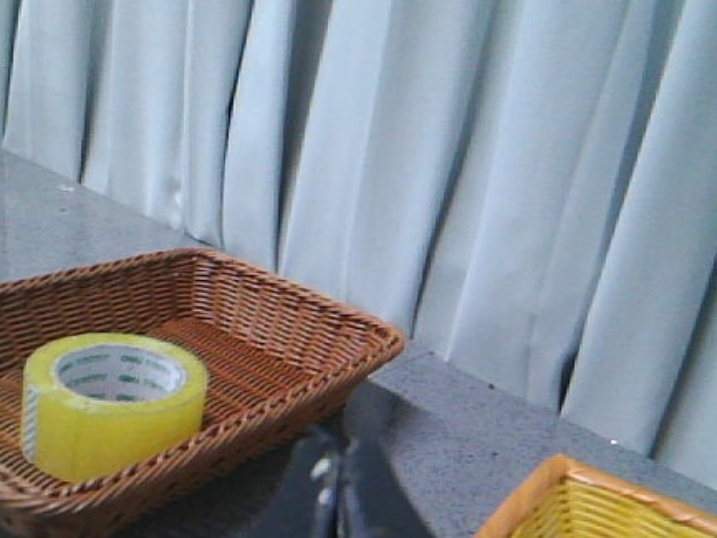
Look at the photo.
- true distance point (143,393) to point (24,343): 11.5 centimeters
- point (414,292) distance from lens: 78.7 centimeters
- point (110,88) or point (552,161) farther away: point (110,88)
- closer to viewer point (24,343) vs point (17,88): point (24,343)
